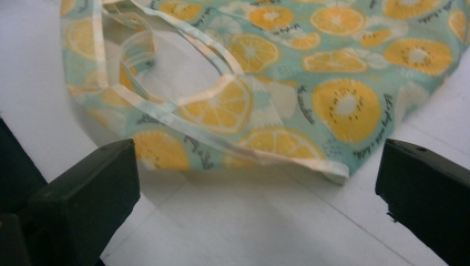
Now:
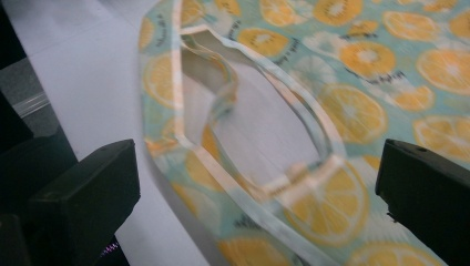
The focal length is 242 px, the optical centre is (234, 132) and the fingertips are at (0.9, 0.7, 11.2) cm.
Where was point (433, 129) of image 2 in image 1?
[318, 59]
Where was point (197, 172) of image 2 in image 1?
[111, 98]
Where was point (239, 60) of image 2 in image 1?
[163, 27]
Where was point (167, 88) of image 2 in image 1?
[89, 45]
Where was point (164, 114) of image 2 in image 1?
[86, 66]
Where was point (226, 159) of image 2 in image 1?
[138, 87]
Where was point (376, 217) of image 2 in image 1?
[258, 112]
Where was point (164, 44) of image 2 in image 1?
[86, 11]
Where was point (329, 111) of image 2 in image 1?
[236, 55]
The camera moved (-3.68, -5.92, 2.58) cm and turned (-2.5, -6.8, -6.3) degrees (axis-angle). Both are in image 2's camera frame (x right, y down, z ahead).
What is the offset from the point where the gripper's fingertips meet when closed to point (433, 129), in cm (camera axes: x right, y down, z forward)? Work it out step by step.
Match in image 1: (318, 59)
Lens distortion: small
Without the rotation = (318, 59) rotated by (2.5, 6.8, 6.3) degrees = (362, 55)
Shift in y = 55 - 129 = -74 px
Pixels from centre = 55 - 132 = -77 px
Depth = (focal length * move down - pixels from centre * move ahead) / shift = (242 * (-5.92) - (-77) * 2.58) / (-74) = (-1432.64 - (-198.66)) / (-74) = -1233.98 / (-74) = 16.7 cm
Right of the camera ~ 14.0 cm
Down from the camera ~ -0.2 cm
Offset = (right, down, depth) - fingertips = (14.0, -0.2, 16.7) - (0.9, 0.7, 11.2) = (13.1, -0.9, 5.5) cm
Between the fingers? no
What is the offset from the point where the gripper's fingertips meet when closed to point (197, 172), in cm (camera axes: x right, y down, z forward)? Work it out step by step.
Match in image 1: (111, 98)
Lens distortion: small
Without the rotation = (111, 98) rotated by (2.5, 6.8, 6.3) degrees = (149, 78)
Shift in y = 78 - 172 = -94 px
Pixels from centre = 78 - 132 = -54 px
Depth = (focal length * move down - pixels from centre * move ahead) / shift = (242 * (-5.92) - (-54) * 2.58) / (-94) = (-1432.64 - (-139.32)) / (-94) = -1293.32 / (-94) = 13.8 cm
Right of the camera = (x - centre x) * depth / focal length = (197 - 234) * 13.8 / 242 = -2.1 cm
Down from the camera = (y - centre y) * depth / focal length = (172 - 132) * 13.8 / 242 = 2.3 cm
Offset = (right, down, depth) - fingertips = (-2.1, 2.3, 13.8) - (0.9, 0.7, 11.2) = (-3.0, 1.6, 2.6) cm
Between the fingers? no
